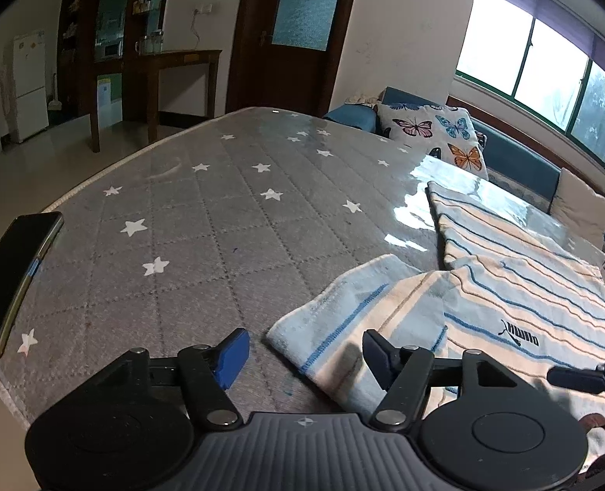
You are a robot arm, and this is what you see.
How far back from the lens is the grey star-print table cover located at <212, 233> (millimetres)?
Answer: 242 millimetres.
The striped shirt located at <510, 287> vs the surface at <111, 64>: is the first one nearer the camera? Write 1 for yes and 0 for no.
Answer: 1
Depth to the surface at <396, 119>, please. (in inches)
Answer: 56.5 inches.
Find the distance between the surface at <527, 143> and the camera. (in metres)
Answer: 1.701 metres.
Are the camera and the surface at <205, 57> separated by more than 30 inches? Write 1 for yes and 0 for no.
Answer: 1
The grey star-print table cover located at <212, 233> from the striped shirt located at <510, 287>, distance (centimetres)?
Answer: 30.7 centimetres.
